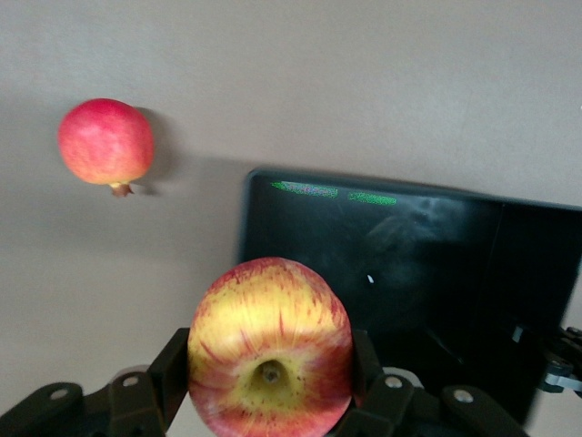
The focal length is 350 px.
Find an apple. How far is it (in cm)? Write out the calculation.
Pixel: (270, 350)
Opposite edges: (187, 347), (352, 347)
Span in pixels = 352 - 187 = 165 px
Physical span: about 6.2 cm
Distance = focal length * physical span / span in pixels = 350 * 6.2 / 165 = 13.2 cm
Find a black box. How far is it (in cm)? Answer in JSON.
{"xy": [408, 274], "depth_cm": 42.3}
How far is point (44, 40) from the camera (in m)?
0.327
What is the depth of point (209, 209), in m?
0.384
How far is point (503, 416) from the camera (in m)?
0.095
